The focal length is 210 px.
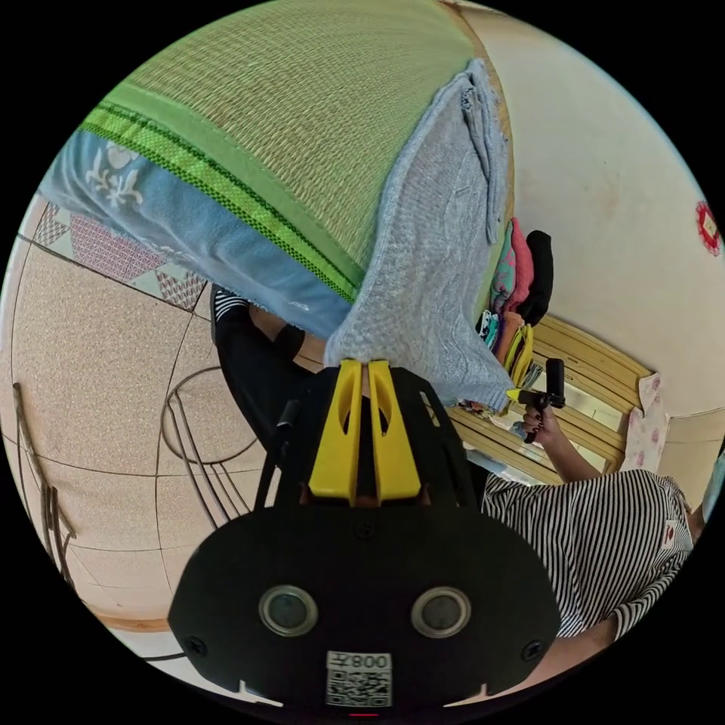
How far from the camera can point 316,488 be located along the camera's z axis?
62 millimetres

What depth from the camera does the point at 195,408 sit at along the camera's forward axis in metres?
0.572

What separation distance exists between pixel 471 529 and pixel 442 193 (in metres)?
0.297

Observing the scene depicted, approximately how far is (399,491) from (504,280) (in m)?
0.951

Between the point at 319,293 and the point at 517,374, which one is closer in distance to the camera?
the point at 319,293

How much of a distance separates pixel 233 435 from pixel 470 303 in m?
0.934

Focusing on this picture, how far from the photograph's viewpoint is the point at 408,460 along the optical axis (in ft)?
0.233

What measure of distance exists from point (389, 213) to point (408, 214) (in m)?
0.029

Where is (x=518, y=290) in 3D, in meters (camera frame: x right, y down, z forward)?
(0.633, -0.334, 0.706)

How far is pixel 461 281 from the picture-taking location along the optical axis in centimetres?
32.9

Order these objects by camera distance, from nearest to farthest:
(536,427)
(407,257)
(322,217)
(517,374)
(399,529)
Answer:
(399,529) → (322,217) → (407,257) → (536,427) → (517,374)

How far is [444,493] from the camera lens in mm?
60

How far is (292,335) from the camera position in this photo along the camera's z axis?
73.5 centimetres

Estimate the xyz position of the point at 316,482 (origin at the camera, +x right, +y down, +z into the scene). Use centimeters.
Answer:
(-1.6, 3.7, 6.4)

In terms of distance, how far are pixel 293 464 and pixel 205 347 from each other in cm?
65.7

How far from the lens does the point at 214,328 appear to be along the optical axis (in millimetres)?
477

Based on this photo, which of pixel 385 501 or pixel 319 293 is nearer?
pixel 385 501

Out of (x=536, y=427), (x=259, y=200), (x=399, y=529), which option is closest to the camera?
(x=399, y=529)

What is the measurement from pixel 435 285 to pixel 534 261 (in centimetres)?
84.3

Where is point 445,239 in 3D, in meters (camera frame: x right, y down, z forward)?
(0.099, -0.163, 0.221)

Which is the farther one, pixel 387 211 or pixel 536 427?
pixel 536 427

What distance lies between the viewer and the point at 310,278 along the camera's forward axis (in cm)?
14.6

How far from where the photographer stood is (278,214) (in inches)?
3.20
